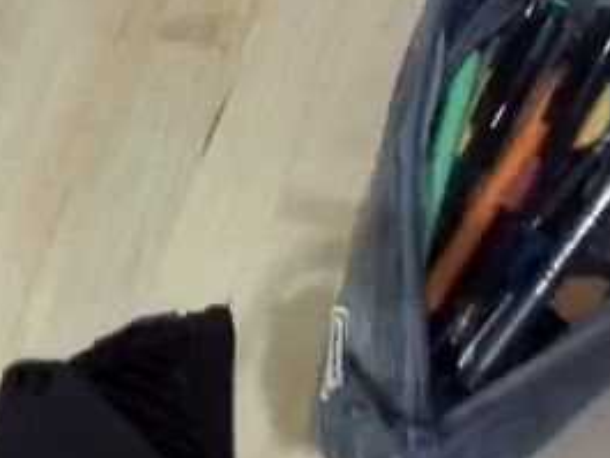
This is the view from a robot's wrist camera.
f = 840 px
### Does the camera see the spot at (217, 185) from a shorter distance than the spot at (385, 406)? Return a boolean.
False

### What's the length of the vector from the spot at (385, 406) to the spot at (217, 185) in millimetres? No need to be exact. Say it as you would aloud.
One hundred fifty-four millimetres

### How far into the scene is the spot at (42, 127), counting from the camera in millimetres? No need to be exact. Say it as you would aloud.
Four hundred seventeen millimetres

